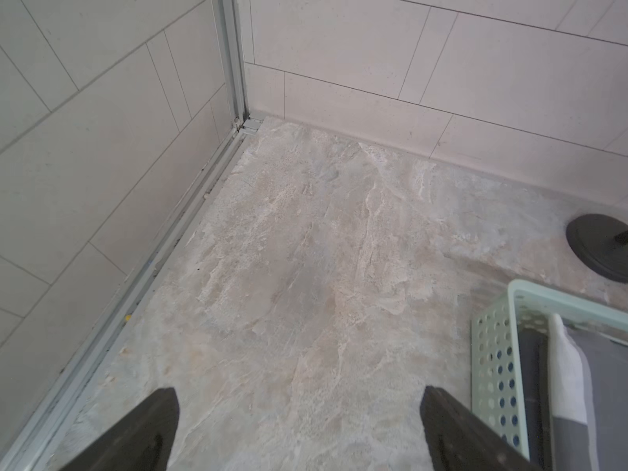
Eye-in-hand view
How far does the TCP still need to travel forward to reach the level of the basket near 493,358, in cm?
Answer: 13.0 cm
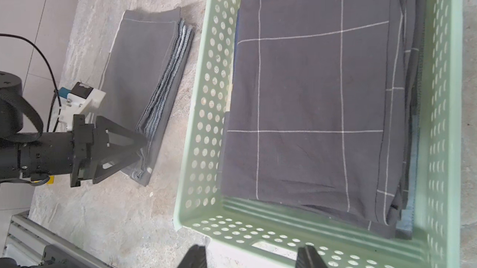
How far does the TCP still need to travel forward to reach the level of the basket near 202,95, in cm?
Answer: 21.2 cm
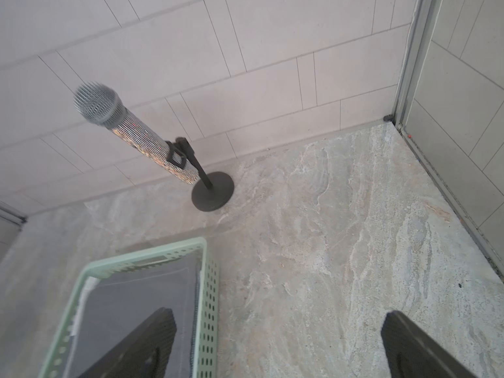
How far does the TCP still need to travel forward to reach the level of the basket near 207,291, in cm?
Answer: 19.4 cm
